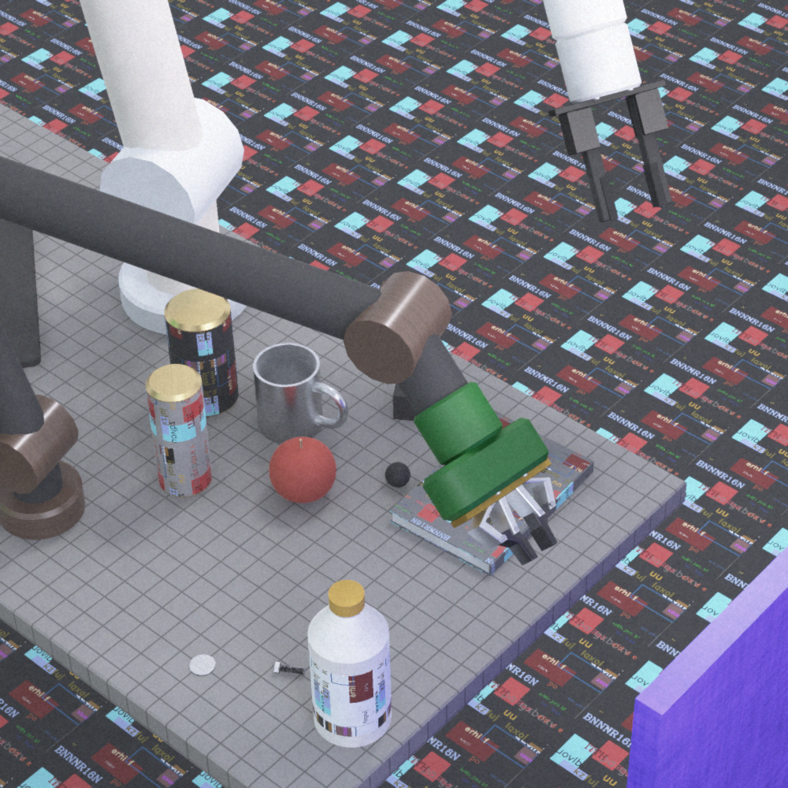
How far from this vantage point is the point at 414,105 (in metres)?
3.568

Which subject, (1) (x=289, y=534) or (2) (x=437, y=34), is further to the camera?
(2) (x=437, y=34)

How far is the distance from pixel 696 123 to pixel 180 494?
1.813 meters

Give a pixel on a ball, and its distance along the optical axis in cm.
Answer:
(397, 474), 195.1 cm

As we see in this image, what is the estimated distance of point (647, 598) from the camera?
2687mm

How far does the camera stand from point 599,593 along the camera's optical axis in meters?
2.695

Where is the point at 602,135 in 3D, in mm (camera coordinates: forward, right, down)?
(3487, 363, -449)

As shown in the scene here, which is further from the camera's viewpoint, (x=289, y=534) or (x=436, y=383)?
(x=289, y=534)

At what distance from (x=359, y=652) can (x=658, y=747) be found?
466 millimetres

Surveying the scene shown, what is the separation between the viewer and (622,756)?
2493 mm

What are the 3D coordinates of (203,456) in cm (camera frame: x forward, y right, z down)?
(193.9, -18.4, 6.1)

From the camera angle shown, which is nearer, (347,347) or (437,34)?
(347,347)

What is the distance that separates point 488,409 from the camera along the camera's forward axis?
1.641 m

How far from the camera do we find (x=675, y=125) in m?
3.506

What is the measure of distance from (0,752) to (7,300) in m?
0.652

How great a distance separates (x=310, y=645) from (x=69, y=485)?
372 mm

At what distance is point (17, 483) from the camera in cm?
187.8

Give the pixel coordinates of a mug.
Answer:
[292,393]

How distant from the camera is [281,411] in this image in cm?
198.7
